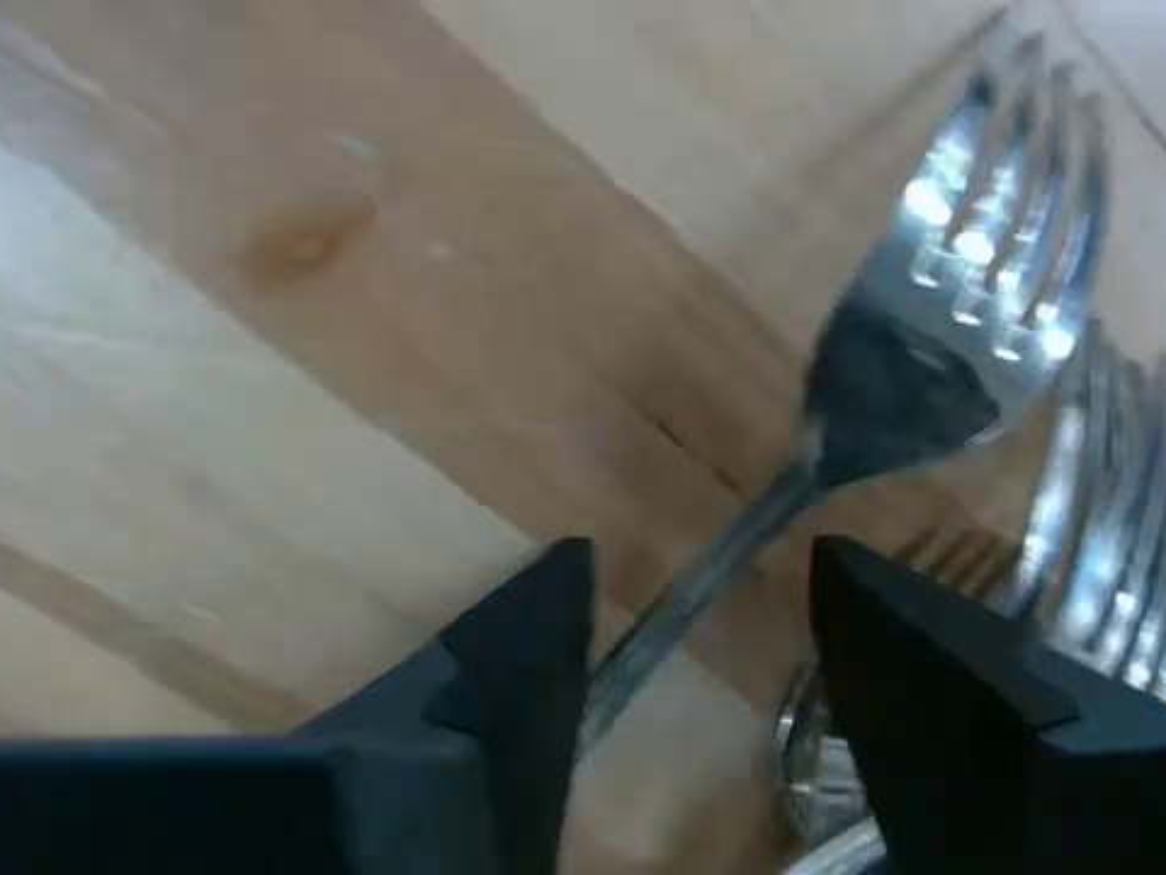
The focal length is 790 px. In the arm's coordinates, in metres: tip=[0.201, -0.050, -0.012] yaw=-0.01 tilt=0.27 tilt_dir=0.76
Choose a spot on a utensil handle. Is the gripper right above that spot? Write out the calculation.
Utensil handle: at (652, 635)
Going straight down, the gripper lands at: (702, 565)
Error right in the picture ≈ -0.008 m
Error up in the picture ≈ -0.010 m
Picture right, in the arm's axes = (cos(yaw), sin(yaw)) = (cos(-0.01), sin(-0.01)) = (1.000, -0.010)
Picture up, in the arm's axes = (-sin(yaw), cos(yaw)) = (0.010, 1.000)
Move = error right × picture right + error up × picture up = -0.008 × (1.000, -0.010) + (-0.010) × (0.010, 1.000) = (-0.008, -0.010) m
New position = tip + move = (0.201, -0.050) + (-0.008, -0.010) = (0.193, -0.060) m
Distance to move = √((-0.008)² + (-0.010)²) = 0.013 m
Lined up (within 0.02 m)? 0.013 < 0.02, so yes
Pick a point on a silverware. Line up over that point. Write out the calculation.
Silverware: at (960, 314)
Going straight down, the gripper lands at: (702, 565)
Error right in the picture ≈ 0.029 m
Error up in the picture ≈ 0.036 m
Picture right, in the arm's axes = (cos(yaw), sin(yaw)) = (cos(-0.01), sin(-0.01)) = (1.000, -0.010)
Picture up, in the arm's axes = (-sin(yaw), cos(yaw)) = (0.010, 1.000)
Move = error right × picture right + error up × picture up = 0.029 × (1.000, -0.010) + 0.036 × (0.010, 1.000) = (0.029, 0.036) m
New position = tip + move = (0.201, -0.050) + (0.029, 0.036) = (0.230, -0.014) m
Distance to move = √(0.029² + 0.036²) = 0.046 m
Lined up before moving (within 0.02 m)? 0.046 ≥ 0.02, so no
